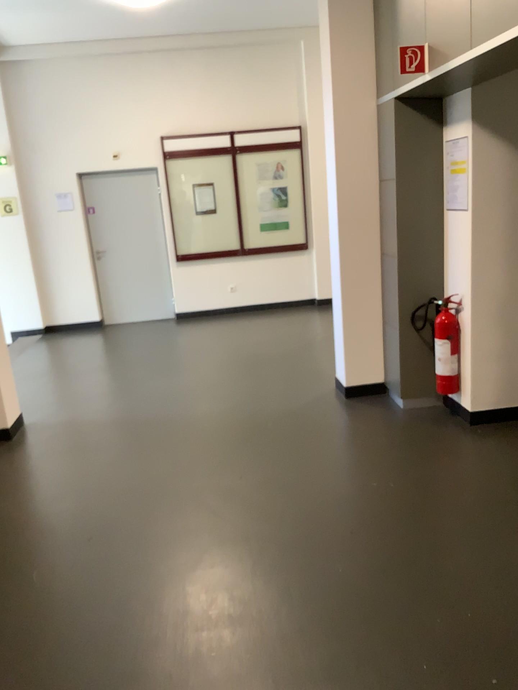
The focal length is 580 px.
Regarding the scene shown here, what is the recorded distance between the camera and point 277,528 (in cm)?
278

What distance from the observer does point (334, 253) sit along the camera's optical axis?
13.9 feet

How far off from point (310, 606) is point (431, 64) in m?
2.61

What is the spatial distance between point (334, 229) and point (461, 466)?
1864 millimetres

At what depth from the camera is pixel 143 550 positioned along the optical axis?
2695 mm

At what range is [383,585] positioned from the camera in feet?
7.62

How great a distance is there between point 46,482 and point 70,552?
82 cm

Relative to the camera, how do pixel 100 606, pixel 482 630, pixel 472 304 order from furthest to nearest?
1. pixel 472 304
2. pixel 100 606
3. pixel 482 630

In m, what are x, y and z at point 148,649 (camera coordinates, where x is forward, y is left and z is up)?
(2.10, 0.40, -1.13)

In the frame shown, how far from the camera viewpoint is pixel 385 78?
12.0 feet

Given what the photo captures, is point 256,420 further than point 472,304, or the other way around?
point 256,420

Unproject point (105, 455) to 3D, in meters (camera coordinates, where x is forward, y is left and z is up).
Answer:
(3.75, 0.99, -0.76)

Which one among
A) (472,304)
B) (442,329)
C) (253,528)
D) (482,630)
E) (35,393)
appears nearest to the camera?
(482,630)

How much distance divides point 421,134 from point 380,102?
332mm

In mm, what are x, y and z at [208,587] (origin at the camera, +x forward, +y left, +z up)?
(2398, 207, -1036)

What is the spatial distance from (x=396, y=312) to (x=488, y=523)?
5.97ft

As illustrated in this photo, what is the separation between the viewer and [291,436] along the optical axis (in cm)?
382

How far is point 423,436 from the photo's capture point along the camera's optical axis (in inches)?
144

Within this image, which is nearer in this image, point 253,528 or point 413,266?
point 253,528

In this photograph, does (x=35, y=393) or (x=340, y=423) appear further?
(x=35, y=393)

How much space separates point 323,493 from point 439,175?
2171 mm

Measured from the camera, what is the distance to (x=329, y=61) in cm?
391

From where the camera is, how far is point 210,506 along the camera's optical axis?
3.03 metres
